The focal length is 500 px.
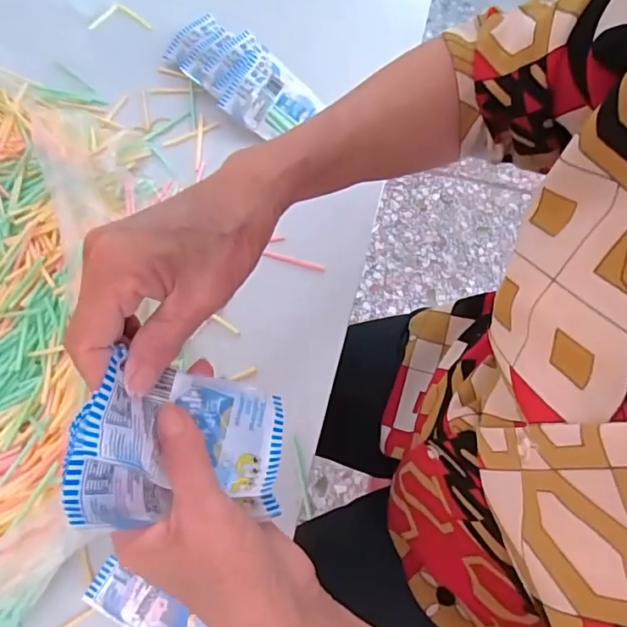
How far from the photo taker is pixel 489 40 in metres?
0.31

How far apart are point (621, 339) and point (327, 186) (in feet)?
0.58

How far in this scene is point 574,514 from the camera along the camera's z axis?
0.23m

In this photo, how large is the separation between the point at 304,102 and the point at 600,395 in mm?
394

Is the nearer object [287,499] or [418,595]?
[287,499]

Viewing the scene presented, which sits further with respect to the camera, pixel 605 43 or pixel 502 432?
pixel 502 432

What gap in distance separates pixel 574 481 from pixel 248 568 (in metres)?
0.15

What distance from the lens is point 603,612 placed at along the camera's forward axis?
20.3 cm

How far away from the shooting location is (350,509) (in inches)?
22.35

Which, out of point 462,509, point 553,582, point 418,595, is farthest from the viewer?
point 418,595

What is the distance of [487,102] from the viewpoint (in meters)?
0.31

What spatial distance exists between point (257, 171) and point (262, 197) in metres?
0.01

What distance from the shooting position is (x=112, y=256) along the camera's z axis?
0.21 meters

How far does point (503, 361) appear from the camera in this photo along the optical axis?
0.928 ft

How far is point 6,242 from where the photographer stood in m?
0.43

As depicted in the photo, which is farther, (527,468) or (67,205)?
(67,205)

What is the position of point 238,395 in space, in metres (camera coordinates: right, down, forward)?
(-0.040, 0.043, 0.264)

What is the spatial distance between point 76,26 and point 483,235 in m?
1.01

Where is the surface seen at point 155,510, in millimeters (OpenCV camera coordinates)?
(-75, 93, 236)

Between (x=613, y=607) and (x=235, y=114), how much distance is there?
46.7 cm

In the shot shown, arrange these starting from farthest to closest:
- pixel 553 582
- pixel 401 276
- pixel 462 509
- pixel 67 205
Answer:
pixel 401 276 → pixel 67 205 → pixel 462 509 → pixel 553 582

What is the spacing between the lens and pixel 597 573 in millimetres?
212

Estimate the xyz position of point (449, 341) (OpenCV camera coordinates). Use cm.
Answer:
(13.4, 2.7, 49.1)
